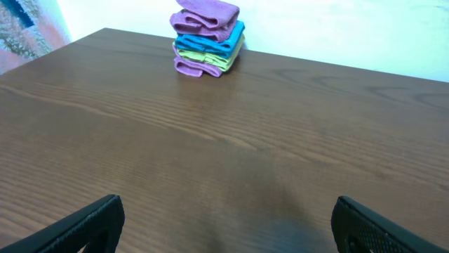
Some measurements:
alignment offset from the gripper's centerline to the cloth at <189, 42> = Left: 2.8 inches, then up: 1.0 inches.
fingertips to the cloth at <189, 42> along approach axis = 16.0 inches.
